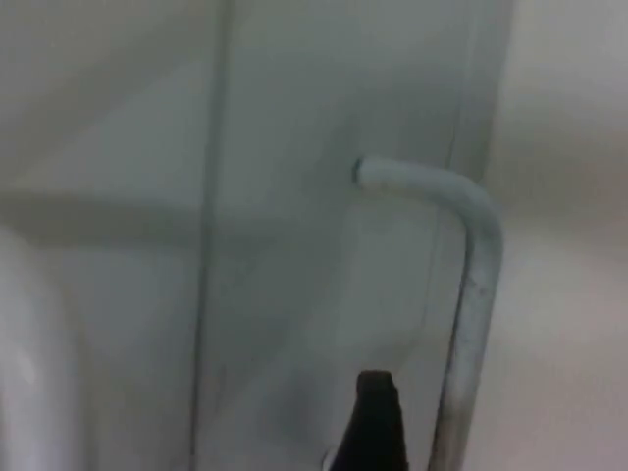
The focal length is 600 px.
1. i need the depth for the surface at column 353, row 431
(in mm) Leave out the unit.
93
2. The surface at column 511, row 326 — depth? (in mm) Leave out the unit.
161
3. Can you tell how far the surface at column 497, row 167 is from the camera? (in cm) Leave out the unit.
15.9
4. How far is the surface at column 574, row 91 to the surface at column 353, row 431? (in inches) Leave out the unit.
4.0
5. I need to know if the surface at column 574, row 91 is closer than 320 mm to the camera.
Yes.
